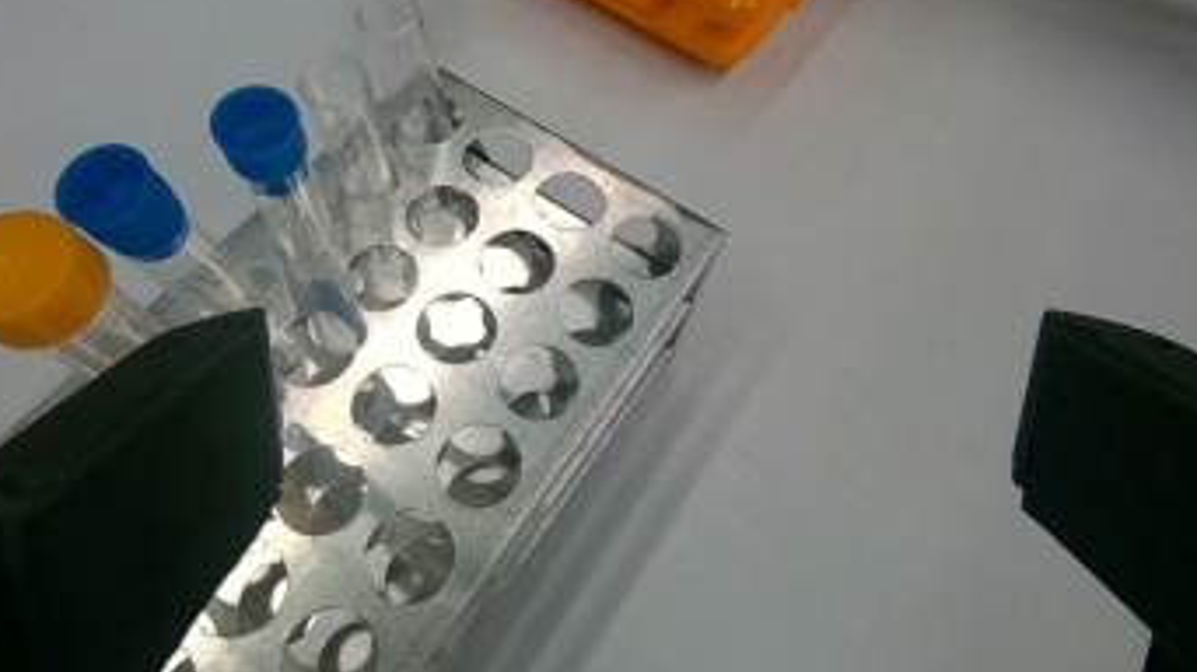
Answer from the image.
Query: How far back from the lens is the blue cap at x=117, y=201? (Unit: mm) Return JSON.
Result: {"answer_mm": 129}
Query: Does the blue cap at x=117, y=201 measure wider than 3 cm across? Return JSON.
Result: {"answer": false}
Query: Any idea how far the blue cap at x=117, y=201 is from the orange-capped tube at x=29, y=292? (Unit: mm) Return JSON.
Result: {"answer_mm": 20}
